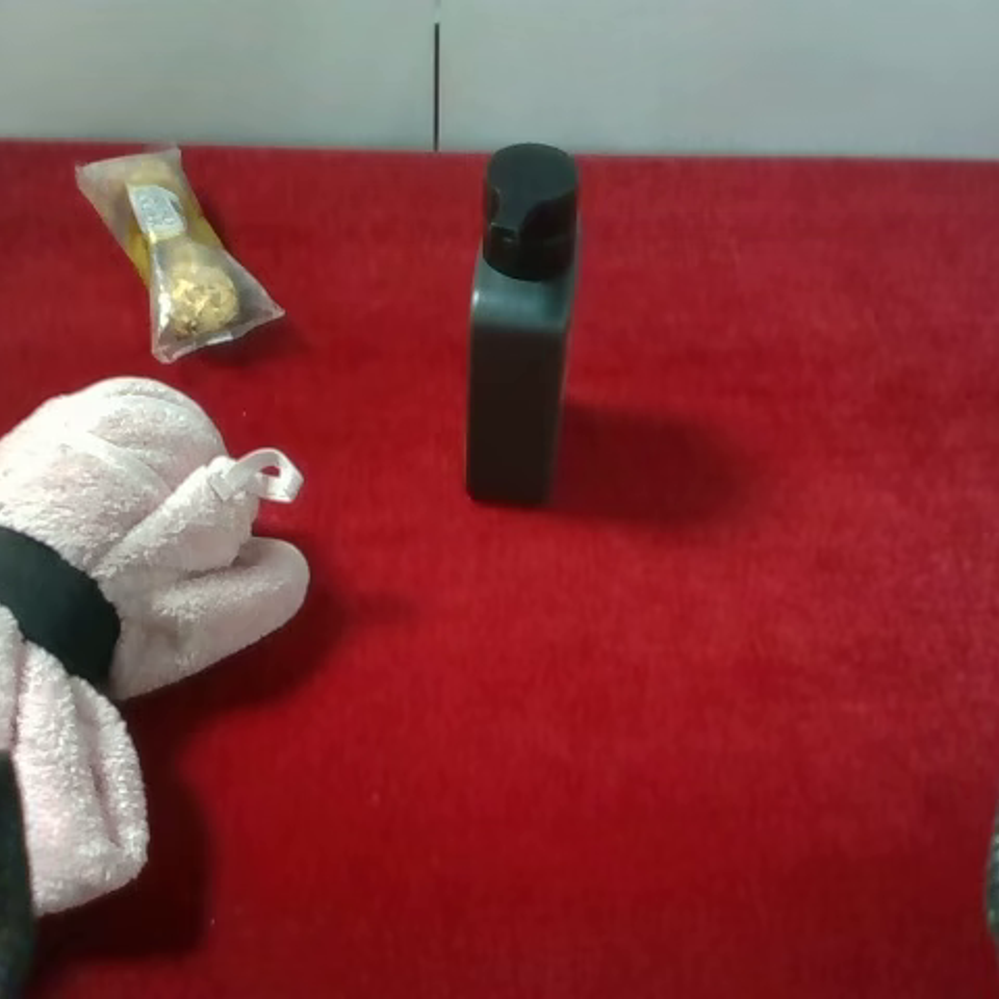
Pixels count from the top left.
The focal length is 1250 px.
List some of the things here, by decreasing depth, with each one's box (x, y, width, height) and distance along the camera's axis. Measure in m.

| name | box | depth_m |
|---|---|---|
| clear plastic snack packet | [77, 148, 206, 214] | 0.507 |
| black bottle | [466, 144, 113, 362] | 0.414 |

